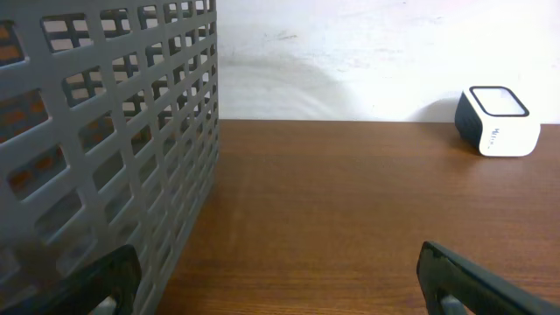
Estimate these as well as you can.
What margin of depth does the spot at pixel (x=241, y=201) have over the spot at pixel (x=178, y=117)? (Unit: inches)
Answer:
5.9
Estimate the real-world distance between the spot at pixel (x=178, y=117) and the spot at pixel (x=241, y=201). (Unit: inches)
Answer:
7.1
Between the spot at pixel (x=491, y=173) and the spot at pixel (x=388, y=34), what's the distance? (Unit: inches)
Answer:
11.9
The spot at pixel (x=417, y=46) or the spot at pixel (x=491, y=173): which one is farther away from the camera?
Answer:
spot at pixel (x=417, y=46)
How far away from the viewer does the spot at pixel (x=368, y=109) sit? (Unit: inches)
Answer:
24.0
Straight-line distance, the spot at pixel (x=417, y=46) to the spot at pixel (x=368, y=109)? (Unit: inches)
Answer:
5.9
